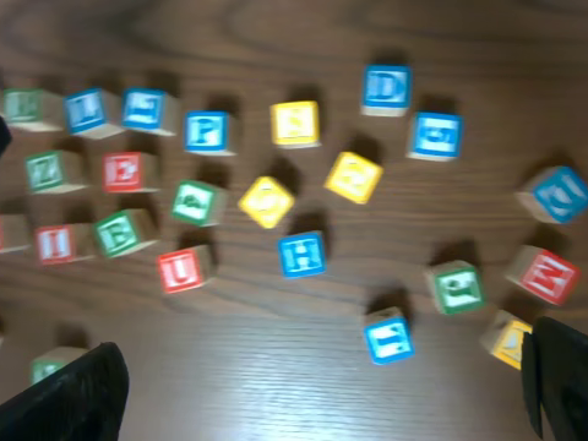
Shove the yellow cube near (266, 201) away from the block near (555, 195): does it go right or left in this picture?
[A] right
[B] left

B

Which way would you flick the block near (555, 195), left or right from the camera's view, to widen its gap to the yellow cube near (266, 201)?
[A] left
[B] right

B

